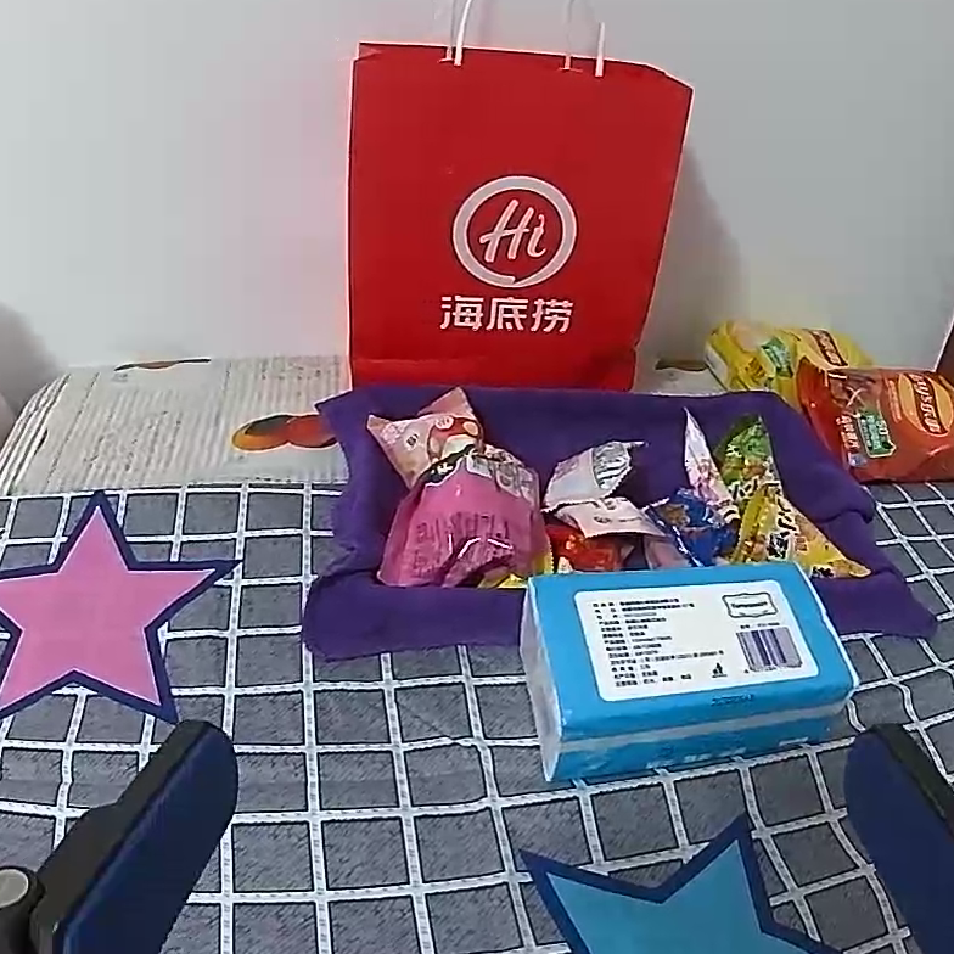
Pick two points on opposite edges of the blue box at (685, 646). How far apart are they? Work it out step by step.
True size ≈ 10.0 cm
Opposite edges: (675, 570), (700, 761)
Size in pixels = √((700 - 675)² + (761 - 570)²) = 193 px
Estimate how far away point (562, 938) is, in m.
0.284
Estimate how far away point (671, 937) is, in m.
0.289
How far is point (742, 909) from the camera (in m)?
0.301
